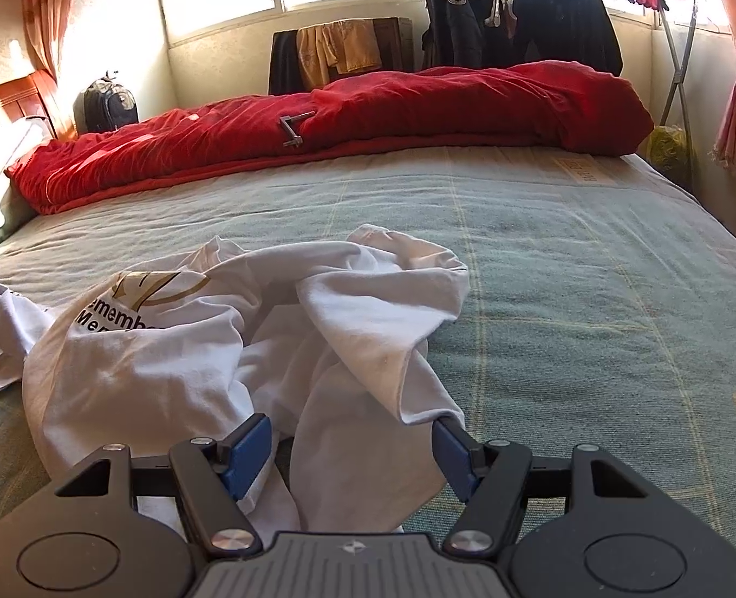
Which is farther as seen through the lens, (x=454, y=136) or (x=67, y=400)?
(x=454, y=136)

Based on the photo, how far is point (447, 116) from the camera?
722 mm

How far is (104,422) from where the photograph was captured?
0.543 feet

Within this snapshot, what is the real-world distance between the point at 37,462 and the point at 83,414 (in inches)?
5.00

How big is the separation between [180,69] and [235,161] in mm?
2122

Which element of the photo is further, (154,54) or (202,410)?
(154,54)

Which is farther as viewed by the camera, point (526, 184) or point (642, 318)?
point (526, 184)

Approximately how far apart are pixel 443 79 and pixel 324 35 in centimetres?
113.6

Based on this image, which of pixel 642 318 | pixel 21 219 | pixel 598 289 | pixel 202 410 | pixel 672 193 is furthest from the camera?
pixel 21 219

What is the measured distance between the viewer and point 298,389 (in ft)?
0.723

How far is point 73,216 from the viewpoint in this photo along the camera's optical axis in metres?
0.814

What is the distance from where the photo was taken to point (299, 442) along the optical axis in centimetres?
19.8

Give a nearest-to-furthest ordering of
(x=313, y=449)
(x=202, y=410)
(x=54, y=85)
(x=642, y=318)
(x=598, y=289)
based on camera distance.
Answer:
(x=202, y=410)
(x=313, y=449)
(x=642, y=318)
(x=598, y=289)
(x=54, y=85)

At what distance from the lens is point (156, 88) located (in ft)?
6.792

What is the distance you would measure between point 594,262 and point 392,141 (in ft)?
1.652

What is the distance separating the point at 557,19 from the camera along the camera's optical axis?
140.4 centimetres

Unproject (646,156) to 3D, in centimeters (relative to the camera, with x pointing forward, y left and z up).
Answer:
(183.9, -161.8, 85.9)

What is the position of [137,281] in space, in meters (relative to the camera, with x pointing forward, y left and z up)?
(0.229, 0.147, 0.014)

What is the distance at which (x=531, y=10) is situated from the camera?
158.1 cm

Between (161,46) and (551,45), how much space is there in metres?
2.342

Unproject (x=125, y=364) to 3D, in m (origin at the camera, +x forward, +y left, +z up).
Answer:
(0.177, 0.122, -0.031)

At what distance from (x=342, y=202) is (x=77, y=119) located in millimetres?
1763

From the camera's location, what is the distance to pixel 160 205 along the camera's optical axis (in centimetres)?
71.7
